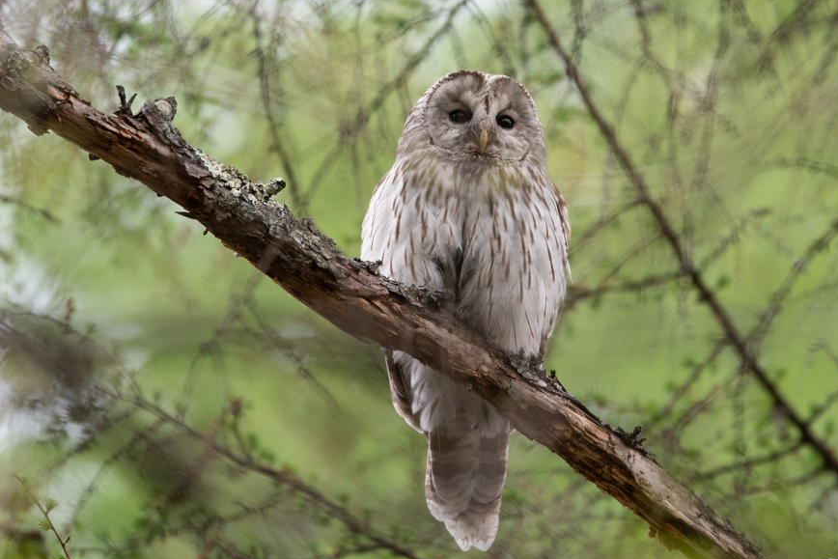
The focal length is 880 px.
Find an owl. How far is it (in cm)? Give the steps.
Location: (480, 260)
Opposite edges: (463, 548), (476, 73)
Apparent size = √((476 − 463)² + (548 − 73)²) = 475 px
Real size ≈ 50.0 cm
Depth = focal length × real size ÷ apparent size = 880 × 50.0 ÷ 475 = 92.6 cm
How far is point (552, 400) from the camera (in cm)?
77.9
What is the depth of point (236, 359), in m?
0.45
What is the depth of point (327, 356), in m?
0.46
